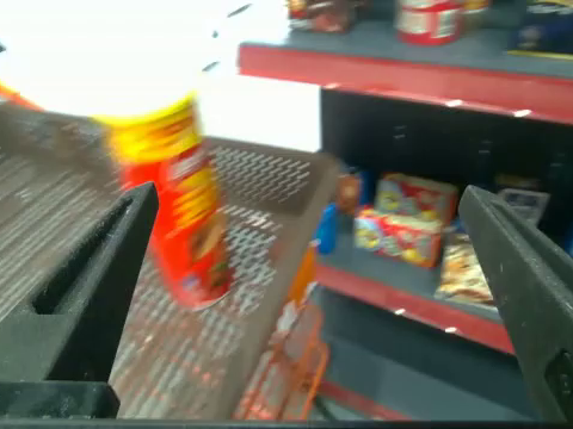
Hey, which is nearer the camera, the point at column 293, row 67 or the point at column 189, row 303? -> the point at column 189, row 303
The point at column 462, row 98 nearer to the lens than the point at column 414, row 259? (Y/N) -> Y
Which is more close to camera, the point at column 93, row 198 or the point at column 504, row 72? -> the point at column 504, row 72
